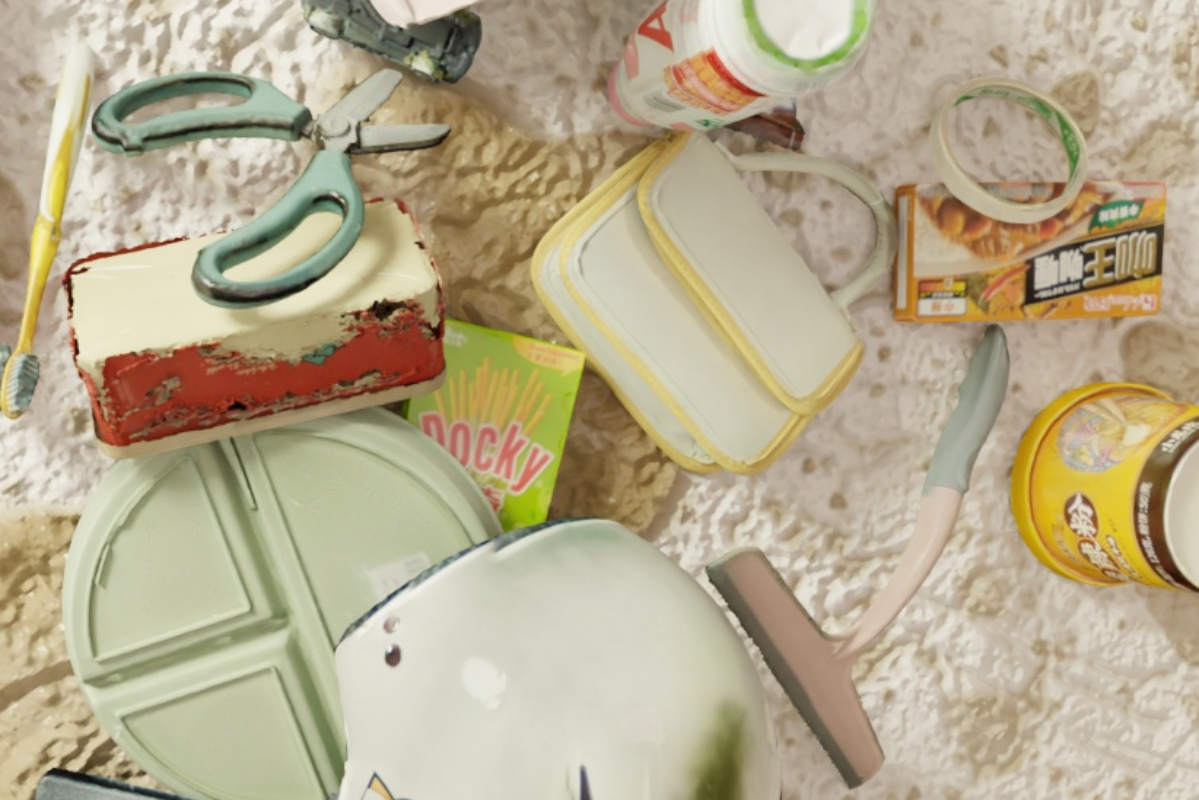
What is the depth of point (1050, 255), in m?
0.730
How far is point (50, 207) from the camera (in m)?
0.610
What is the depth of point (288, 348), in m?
0.585
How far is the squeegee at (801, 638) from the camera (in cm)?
71.0
